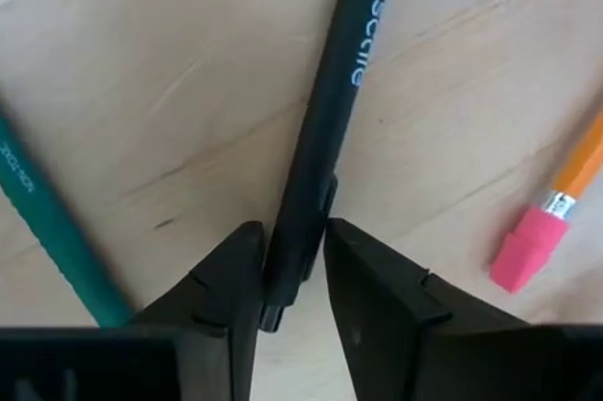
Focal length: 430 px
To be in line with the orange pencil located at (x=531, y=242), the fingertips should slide 6.7 centimeters right.
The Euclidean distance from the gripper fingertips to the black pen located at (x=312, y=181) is 2.1 centimeters.
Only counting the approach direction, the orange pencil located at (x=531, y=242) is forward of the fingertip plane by 0.5 centimeters.
